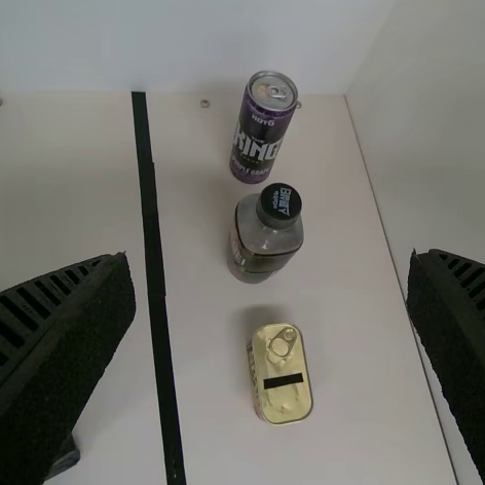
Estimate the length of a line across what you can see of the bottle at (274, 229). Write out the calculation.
True span ≈ 6.9 cm
Endpoints: (233, 232), (302, 227)
Span in pixels = √((302 − 233)² + (232 − 227)²) = 69 px
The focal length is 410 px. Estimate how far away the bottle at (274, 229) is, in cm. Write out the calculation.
Distance from the camera = focal length × true span ÷ span in pixels = 410 × 6.9 ÷ 69 = 41.0 cm
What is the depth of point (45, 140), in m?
0.494
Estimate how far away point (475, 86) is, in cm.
40.3
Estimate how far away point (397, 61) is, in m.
0.518
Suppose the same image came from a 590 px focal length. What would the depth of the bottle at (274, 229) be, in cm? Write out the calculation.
Distance from the camera = focal length × true span ÷ span in pixels = 590 × 6.9 ÷ 69 = 59.0 cm
